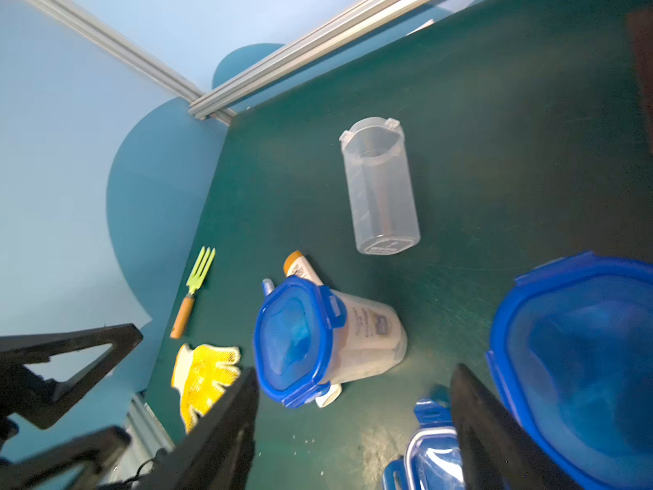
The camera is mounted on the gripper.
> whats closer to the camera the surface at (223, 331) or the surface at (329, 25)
In the comparison between the surface at (223, 331) and the surface at (329, 25), the closer to the camera is the surface at (329, 25).
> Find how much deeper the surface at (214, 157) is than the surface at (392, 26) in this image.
From the viewpoint, the surface at (214, 157) is farther than the surface at (392, 26) by approximately 41.1 centimeters.
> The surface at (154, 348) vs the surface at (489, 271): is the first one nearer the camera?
No.
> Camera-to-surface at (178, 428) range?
In camera coordinates, the surface at (178, 428) has a depth of 57.4 centimeters.
